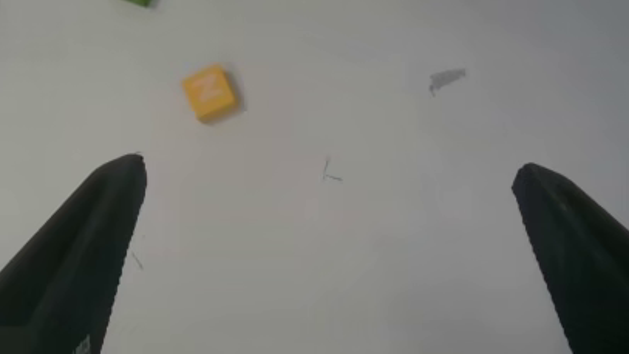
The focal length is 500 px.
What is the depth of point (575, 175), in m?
0.34
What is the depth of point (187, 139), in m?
0.35
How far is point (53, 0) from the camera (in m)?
0.37
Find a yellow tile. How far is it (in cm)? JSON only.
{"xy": [206, 85], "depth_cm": 34.2}
